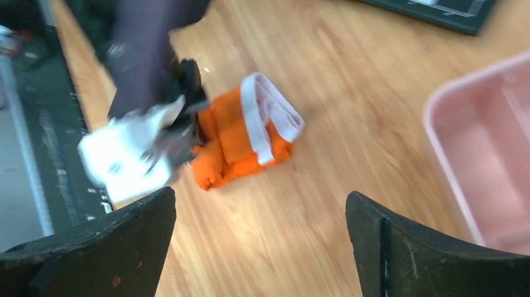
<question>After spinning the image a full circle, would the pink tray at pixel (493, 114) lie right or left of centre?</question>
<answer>Right</answer>
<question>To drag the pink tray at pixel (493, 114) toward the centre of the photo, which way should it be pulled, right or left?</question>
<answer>Left</answer>
